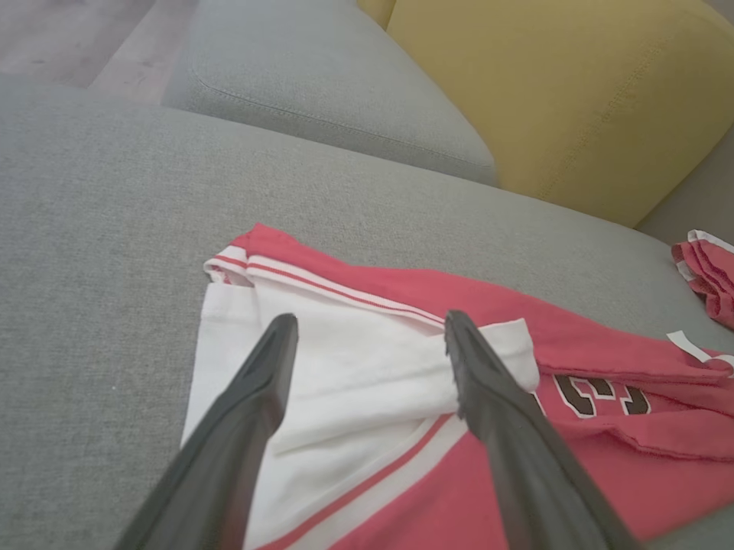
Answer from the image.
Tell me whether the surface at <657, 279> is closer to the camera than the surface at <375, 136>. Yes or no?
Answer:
yes
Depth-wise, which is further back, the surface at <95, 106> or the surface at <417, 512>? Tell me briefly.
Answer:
The surface at <95, 106> lies farther out.
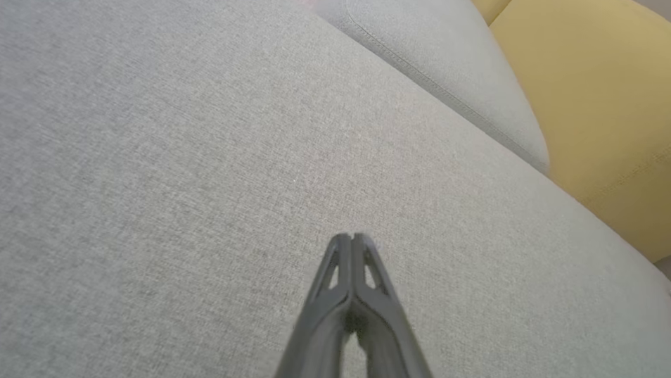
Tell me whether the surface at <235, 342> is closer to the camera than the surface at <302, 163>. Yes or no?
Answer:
yes
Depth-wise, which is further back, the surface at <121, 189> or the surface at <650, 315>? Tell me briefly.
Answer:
The surface at <650, 315> lies farther out.
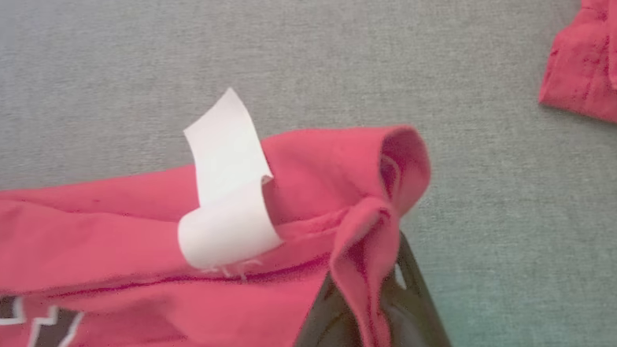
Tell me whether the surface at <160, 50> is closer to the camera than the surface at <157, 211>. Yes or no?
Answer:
no
